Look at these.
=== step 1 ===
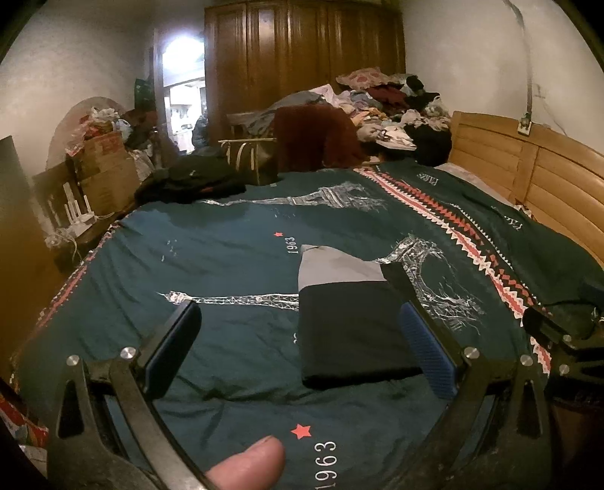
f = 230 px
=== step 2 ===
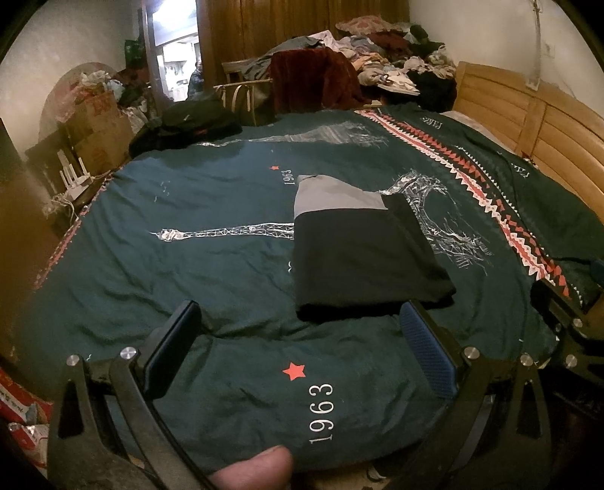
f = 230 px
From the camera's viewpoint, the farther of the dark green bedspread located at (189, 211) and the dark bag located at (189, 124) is the dark bag.
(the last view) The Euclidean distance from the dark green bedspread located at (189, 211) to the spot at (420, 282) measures 521 mm.
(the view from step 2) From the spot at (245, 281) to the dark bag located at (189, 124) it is 826 mm.
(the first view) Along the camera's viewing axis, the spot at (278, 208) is 888 mm out.
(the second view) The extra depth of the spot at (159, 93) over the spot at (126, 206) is 1169 mm.
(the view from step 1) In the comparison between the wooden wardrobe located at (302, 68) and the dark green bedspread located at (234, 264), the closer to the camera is the dark green bedspread.
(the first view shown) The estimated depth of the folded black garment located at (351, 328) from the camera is 387 mm.
